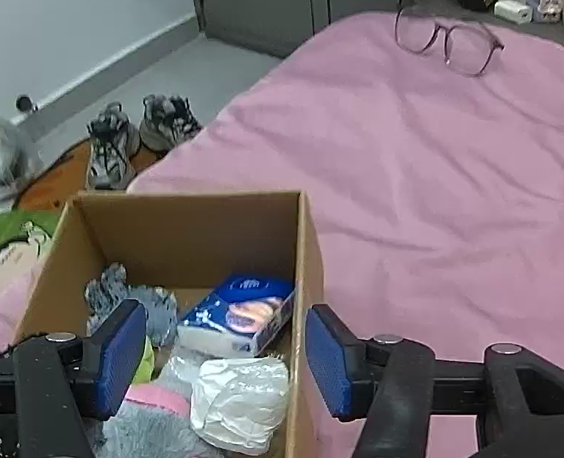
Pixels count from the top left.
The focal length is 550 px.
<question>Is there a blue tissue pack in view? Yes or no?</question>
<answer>yes</answer>
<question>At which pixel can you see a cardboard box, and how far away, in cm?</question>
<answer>(307,276), 29.4 cm</answer>
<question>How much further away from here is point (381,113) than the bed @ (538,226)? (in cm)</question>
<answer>11.0 cm</answer>
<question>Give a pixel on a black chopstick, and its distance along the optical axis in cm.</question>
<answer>no black chopstick visible</answer>
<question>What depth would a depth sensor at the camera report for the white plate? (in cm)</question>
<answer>white plate not found</answer>
